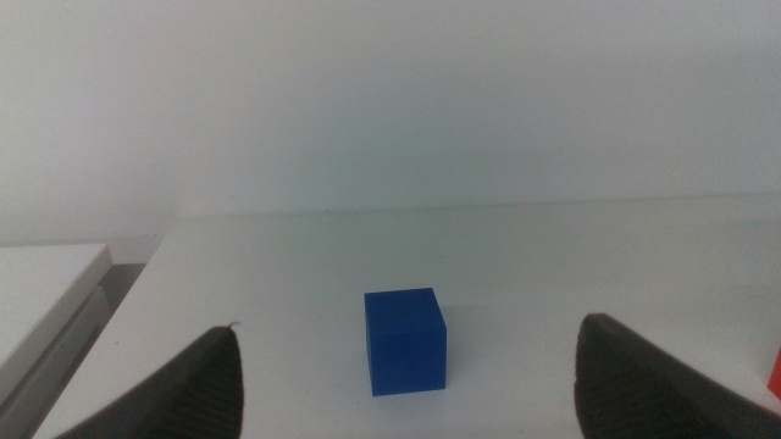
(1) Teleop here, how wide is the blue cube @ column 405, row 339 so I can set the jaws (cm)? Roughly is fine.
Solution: Approximately 5 cm.
